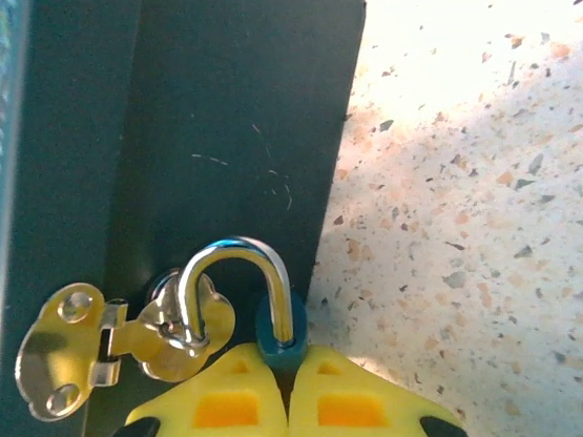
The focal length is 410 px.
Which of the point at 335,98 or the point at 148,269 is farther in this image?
the point at 335,98

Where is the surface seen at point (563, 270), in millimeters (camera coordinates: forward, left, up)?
(75, -49, -9)

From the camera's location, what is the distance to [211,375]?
7.7 centimetres

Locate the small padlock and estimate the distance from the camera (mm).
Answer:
[284, 350], 83 mm

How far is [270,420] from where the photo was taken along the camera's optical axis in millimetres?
63

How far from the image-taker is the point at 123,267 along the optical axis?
0.234 feet

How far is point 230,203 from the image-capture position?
3.40 inches

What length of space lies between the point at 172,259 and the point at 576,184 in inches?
2.97

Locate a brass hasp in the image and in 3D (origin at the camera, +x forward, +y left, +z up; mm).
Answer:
(103, 347), at (69, 32, -22)

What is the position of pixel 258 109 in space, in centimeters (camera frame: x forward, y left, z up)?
(8.6, 0.7, 2.3)

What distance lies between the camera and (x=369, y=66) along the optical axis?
103mm

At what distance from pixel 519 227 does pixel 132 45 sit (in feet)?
0.248

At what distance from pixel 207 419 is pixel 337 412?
0.023m

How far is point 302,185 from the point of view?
101 mm

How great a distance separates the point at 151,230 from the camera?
7.4 cm

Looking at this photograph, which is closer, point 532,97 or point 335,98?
point 532,97

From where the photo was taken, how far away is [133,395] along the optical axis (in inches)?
3.13
